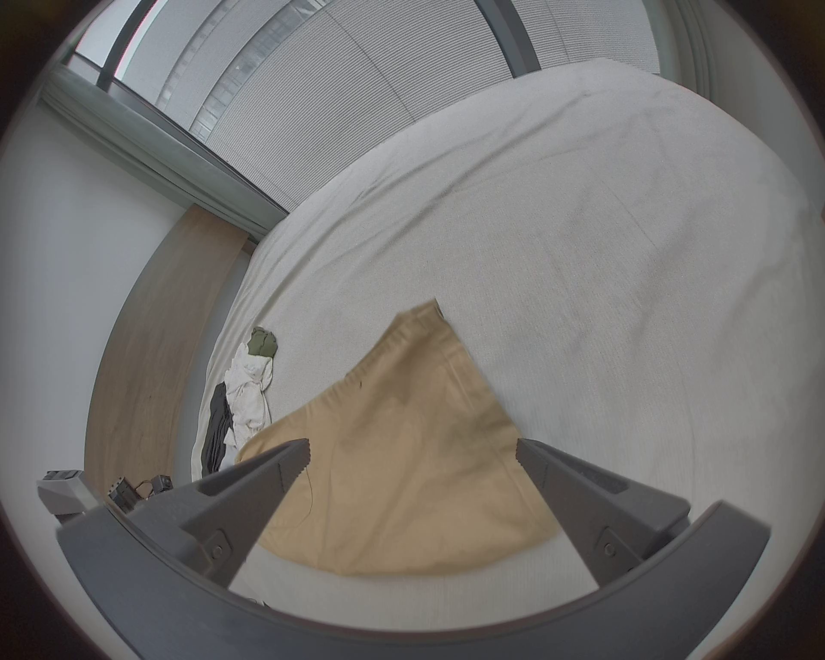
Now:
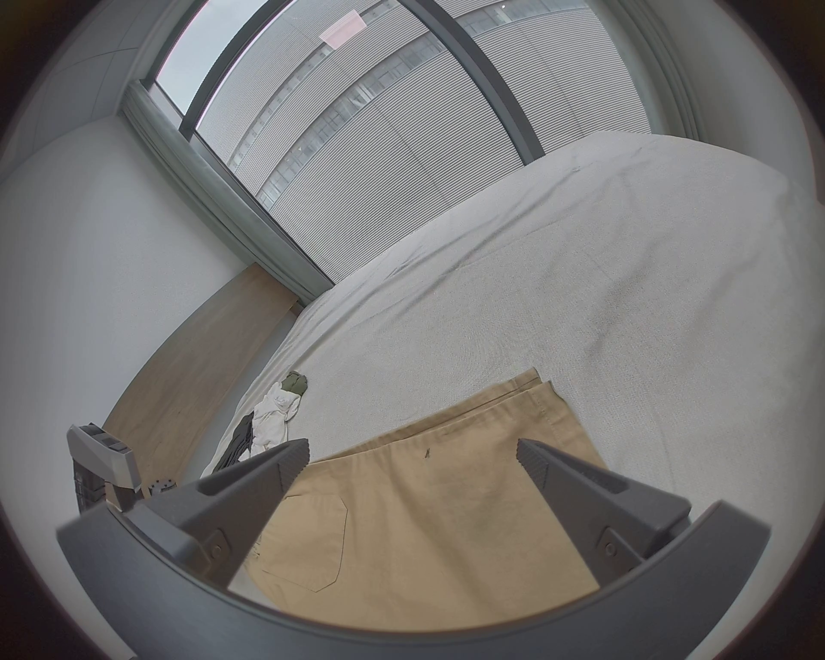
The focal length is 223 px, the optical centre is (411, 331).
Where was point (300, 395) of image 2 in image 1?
[272, 357]
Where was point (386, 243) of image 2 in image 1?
[347, 161]
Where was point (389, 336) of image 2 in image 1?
[368, 283]
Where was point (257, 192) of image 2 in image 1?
[190, 124]
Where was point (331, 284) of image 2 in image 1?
[285, 213]
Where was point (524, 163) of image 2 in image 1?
[513, 74]
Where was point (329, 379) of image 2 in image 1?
[301, 338]
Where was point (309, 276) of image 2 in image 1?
[258, 209]
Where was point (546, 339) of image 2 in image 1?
[582, 308]
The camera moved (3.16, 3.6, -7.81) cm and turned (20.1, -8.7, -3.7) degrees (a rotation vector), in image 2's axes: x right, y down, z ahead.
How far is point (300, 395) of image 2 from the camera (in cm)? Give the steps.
In image 1: (272, 357)
Lens distortion: too large to triangulate
Depth ~ 52.8 cm
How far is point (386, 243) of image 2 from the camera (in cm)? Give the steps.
In image 1: (347, 161)
Lens distortion: too large to triangulate
Depth ~ 122.4 cm
